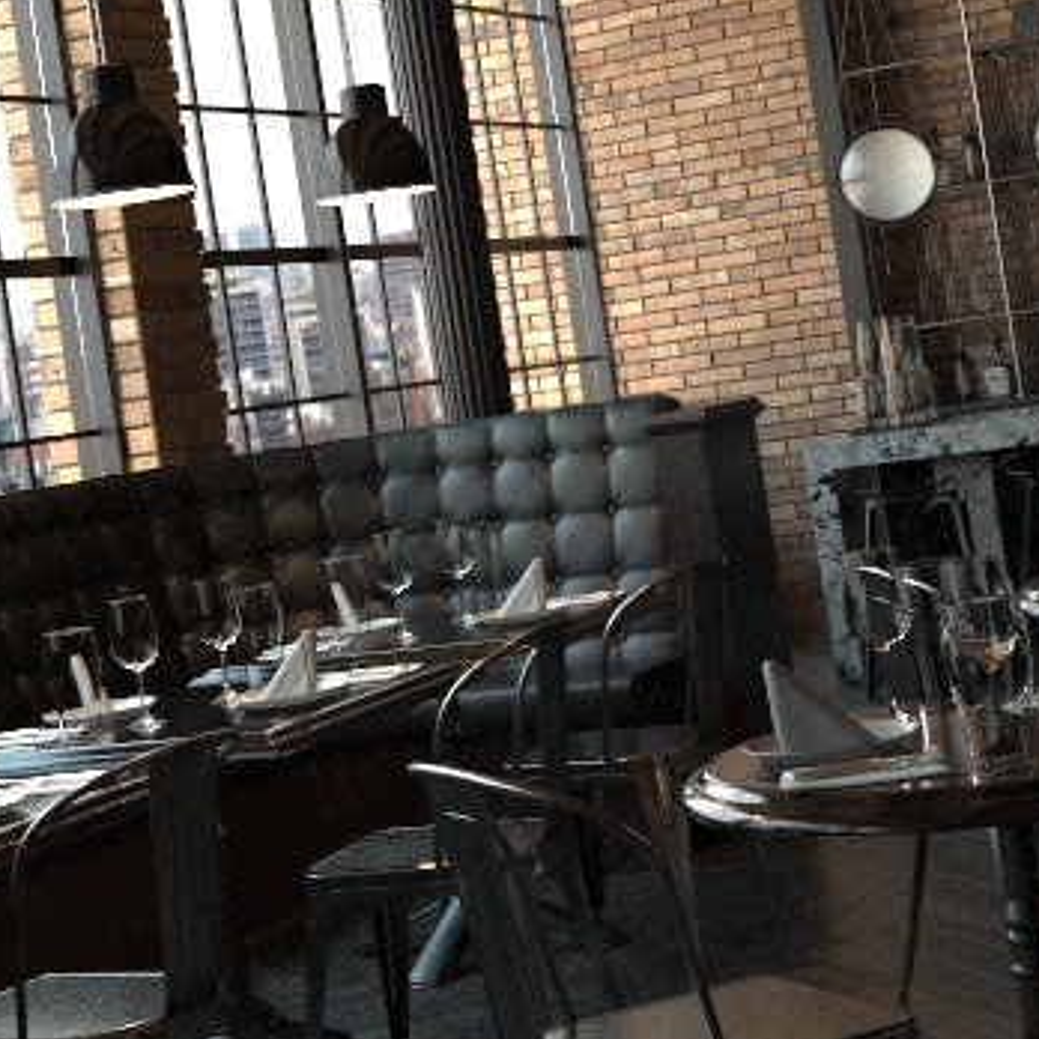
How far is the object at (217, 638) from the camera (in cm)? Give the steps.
Edge pixels: (217, 578), (226, 700)
True size ≈ 24.6 cm
Size in pixels = √((226 - 217)² + (700 - 578)²) = 122 px
Focal length ≈ 2650 px
Depth = focal length × true size / size in pixels = 2650 × 24.6 / 122 = 534.3 cm
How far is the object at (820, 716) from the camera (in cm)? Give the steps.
Edge pixels: (763, 675), (908, 750)
True size ≈ 21.9 cm
Size in pixels = √((908 - 763)² + (750 - 675)²) = 163 px
Depth = focal length × true size / size in pixels = 2650 × 21.9 / 163 = 356.0 cm
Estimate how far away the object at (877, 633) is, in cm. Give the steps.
Edge pixels: (879, 550), (902, 715)
True size ≈ 23.3 cm
Size in pixels = √((902 - 879)² + (715 - 550)²) = 167 px
Depth = focal length × true size / size in pixels = 2650 × 23.3 / 167 = 369.7 cm
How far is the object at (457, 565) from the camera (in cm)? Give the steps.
Edge pixels: (448, 523), (465, 621)
True size ≈ 23.8 cm
Size in pixels = √((465 - 448)² + (621 - 523)²) = 99 px
Depth = focal length × true size / size in pixels = 2650 × 23.8 / 99 = 637.1 cm
